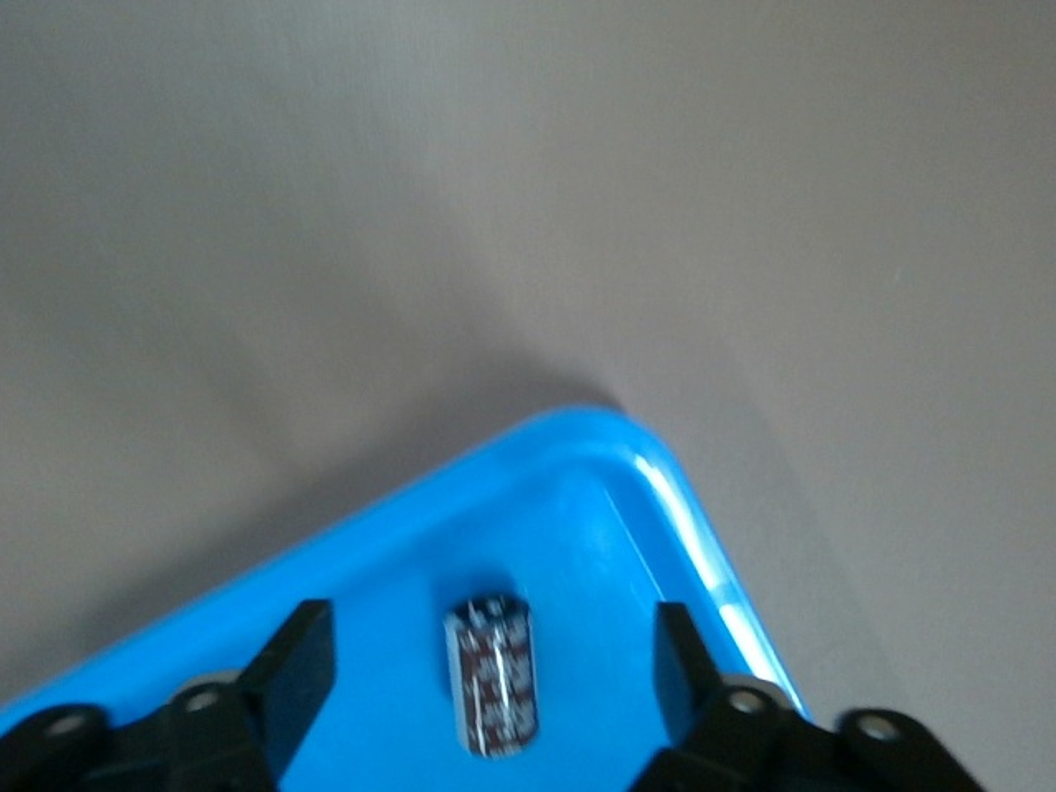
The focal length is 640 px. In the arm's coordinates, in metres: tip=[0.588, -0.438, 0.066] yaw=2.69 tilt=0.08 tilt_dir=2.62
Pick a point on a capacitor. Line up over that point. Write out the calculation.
Capacitor: at (494, 677)
Going straight down, the gripper lands at: (490, 557)
Gap right in the picture ~ 0.000 m
Gap up in the picture ~ -0.032 m
Picture right, in the arm's axes = (cos(yaw), sin(yaw)) = (cos(2.69), sin(2.69)) = (-0.900, 0.436)
Picture up, in the arm's axes = (-sin(yaw), cos(yaw)) = (-0.436, -0.900)
Move = gap right * picture right + gap up * picture up = 0.000 * (-0.900, 0.436) + (-0.032) * (-0.436, -0.900) = (0.014, 0.029) m
New position = tip + move = (0.588, -0.438) + (0.014, 0.029) = (0.602, -0.409) m
Length of the move = sqrt(0.014**2 + 0.029**2) = 0.032 m
Already lined up (within 0.02 m)? 0.032 >= 0.02, so no
